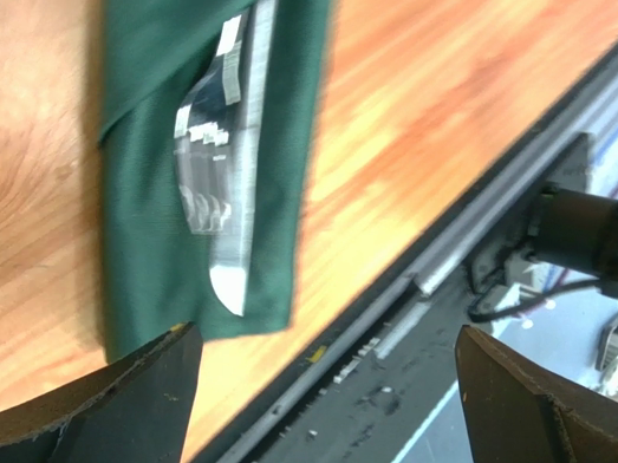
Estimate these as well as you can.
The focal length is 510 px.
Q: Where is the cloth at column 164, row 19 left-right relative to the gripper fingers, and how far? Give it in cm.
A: Left by 5.1 cm.
